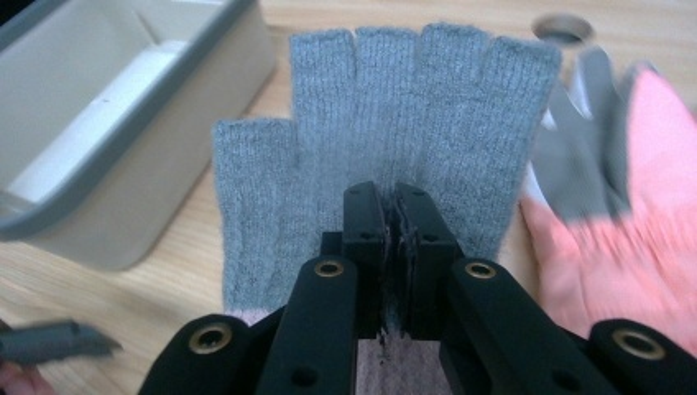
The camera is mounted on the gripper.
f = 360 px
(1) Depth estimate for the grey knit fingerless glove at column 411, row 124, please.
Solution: Approx. 0.118 metres.
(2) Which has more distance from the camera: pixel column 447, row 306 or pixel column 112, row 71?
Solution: Pixel column 112, row 71.
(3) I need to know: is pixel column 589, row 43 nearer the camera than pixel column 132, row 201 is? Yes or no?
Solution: No.
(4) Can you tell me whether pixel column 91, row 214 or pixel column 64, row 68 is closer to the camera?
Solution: Pixel column 91, row 214.
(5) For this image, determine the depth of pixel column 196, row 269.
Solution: Approx. 0.249 metres.
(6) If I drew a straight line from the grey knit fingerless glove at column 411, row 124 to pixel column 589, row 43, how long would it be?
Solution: Approx. 0.294 metres.
